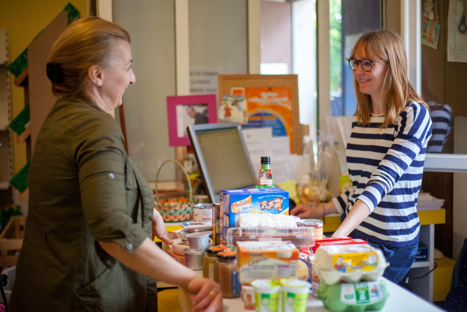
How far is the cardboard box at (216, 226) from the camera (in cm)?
136.3
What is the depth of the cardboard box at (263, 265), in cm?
90.6
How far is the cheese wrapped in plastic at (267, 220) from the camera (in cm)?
114.1
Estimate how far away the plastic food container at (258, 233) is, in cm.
111.0
